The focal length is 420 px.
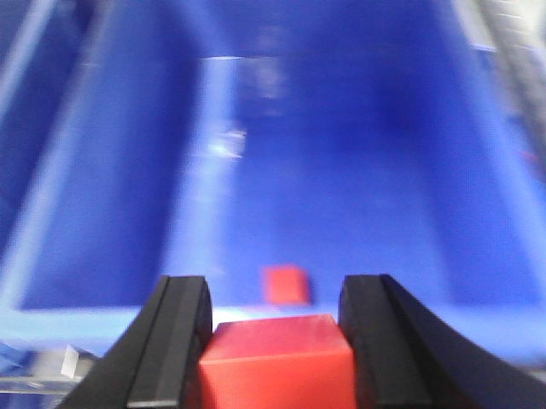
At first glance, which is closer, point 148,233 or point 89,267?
point 89,267

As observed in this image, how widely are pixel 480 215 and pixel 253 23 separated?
0.391 metres

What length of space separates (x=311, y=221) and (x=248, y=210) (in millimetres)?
73

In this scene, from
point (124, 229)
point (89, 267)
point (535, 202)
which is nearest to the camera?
point (535, 202)

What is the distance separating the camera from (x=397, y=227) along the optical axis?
440 mm

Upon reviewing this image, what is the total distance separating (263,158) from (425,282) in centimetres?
22.8

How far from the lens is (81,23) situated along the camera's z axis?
0.540 metres

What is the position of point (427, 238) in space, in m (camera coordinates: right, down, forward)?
(0.157, 0.048, 0.427)

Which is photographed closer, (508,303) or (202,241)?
(508,303)

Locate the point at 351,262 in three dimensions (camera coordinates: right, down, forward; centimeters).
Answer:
(8.0, 7.2, 42.4)

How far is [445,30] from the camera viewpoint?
1.386 ft

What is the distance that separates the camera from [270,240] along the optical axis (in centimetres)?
44.8

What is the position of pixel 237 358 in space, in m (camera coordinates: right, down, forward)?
(-0.007, 0.034, 0.086)

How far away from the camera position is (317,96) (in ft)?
1.821

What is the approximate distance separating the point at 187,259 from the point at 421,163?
0.279 metres

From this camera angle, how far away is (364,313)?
0.091 meters

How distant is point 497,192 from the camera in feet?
1.025

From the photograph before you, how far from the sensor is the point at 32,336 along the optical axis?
27.2 centimetres

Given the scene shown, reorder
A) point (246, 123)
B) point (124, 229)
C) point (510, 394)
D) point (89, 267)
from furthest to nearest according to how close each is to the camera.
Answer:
1. point (246, 123)
2. point (124, 229)
3. point (89, 267)
4. point (510, 394)

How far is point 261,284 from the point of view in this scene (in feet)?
1.387

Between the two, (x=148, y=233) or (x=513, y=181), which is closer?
(x=513, y=181)

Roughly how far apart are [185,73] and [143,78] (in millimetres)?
97

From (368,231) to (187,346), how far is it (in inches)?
14.77
